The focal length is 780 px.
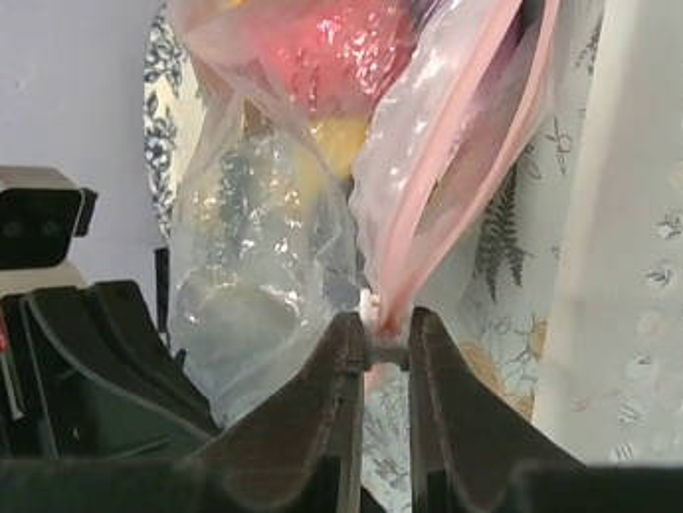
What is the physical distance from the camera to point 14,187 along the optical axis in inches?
13.03

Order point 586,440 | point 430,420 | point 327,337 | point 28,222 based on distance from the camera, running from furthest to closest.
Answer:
point 28,222 > point 586,440 > point 327,337 > point 430,420

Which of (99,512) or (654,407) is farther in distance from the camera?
(654,407)

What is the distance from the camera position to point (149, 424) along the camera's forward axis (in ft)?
0.973

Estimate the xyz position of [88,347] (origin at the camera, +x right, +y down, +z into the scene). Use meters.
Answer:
(-0.099, 0.036, 0.314)

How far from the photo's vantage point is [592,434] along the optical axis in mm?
177

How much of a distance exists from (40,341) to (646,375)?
9.24 inches

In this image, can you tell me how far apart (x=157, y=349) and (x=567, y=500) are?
30.8 centimetres

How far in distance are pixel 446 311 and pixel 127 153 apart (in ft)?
1.582

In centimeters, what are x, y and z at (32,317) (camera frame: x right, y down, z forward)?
(-12.1, 2.4, 31.6)

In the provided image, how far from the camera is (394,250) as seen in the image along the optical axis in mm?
141

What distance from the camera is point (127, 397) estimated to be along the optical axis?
0.300 m

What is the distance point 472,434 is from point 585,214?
0.270ft

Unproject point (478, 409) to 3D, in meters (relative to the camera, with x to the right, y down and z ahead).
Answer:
(0.017, 0.019, 0.095)

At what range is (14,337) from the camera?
31.4 centimetres

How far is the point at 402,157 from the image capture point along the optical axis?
14.1 centimetres

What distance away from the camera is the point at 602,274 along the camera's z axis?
0.161 meters

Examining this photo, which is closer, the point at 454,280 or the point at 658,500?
the point at 658,500

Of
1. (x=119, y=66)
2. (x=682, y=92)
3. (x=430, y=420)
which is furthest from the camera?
(x=119, y=66)

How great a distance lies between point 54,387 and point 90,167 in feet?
1.535

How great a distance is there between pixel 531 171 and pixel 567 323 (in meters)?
0.144

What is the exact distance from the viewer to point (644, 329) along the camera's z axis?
0.561 ft

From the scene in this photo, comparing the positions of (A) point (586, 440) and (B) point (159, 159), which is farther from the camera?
(B) point (159, 159)
